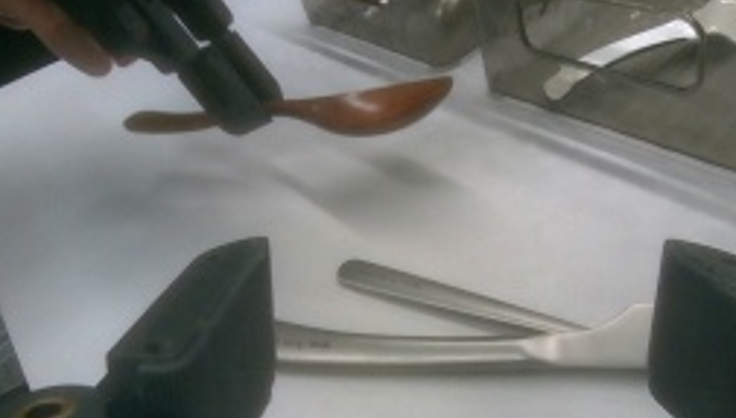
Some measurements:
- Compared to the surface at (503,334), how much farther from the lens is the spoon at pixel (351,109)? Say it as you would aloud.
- Two inches
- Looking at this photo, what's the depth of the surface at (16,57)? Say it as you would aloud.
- Forty-nine inches
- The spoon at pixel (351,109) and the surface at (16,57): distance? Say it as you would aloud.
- Forty-seven inches
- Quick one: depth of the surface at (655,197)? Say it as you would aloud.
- Ten inches
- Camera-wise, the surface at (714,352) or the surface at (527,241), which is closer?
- The surface at (714,352)
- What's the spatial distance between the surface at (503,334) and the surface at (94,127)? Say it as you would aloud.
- Twelve inches
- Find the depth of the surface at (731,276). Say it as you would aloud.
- Three inches
